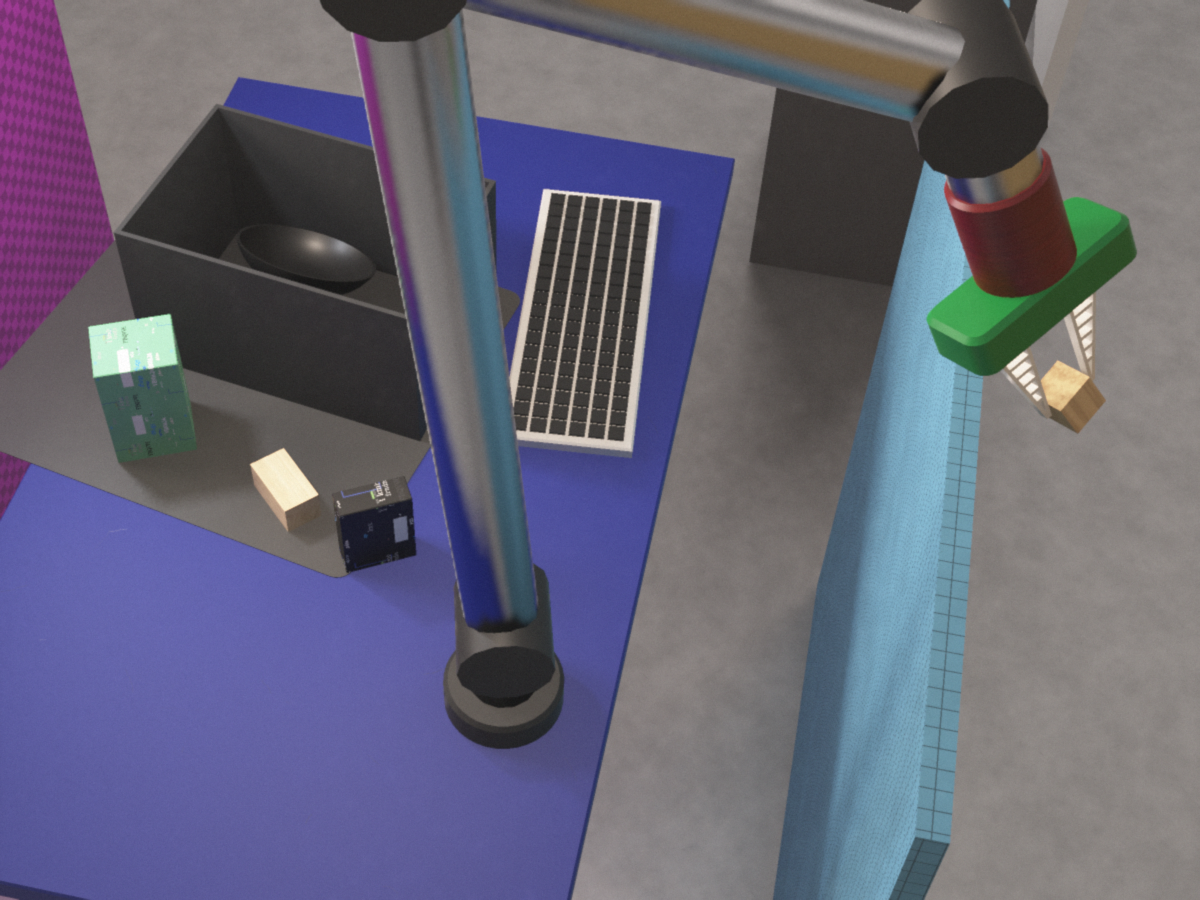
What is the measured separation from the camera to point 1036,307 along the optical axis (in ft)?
3.561

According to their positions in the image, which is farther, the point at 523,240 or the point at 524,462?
the point at 523,240

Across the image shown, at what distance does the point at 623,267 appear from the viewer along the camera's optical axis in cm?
175.8

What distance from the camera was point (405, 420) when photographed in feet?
5.252

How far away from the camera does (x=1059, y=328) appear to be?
2877 millimetres

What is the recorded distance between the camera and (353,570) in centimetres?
151.6

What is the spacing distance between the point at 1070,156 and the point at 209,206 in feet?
6.483

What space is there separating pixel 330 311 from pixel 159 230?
224 mm

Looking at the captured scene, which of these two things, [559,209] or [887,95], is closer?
[887,95]

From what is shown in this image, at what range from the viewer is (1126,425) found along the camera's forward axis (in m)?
2.743

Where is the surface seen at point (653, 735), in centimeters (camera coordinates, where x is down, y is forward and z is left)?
(40.1, 234.0, -7.5)

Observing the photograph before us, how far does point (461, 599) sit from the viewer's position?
1.305 m

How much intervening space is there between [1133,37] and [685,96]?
0.956 metres

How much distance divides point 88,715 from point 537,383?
52.8 centimetres

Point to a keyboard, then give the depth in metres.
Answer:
(584, 323), 1.709 metres

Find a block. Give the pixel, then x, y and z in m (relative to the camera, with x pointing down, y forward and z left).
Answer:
(286, 490), at (0.037, 1.533, 0.288)

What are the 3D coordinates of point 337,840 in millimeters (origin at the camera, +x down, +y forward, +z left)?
(317, 1353, 213)

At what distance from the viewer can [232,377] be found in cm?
164.7

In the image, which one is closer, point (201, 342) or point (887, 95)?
point (887, 95)
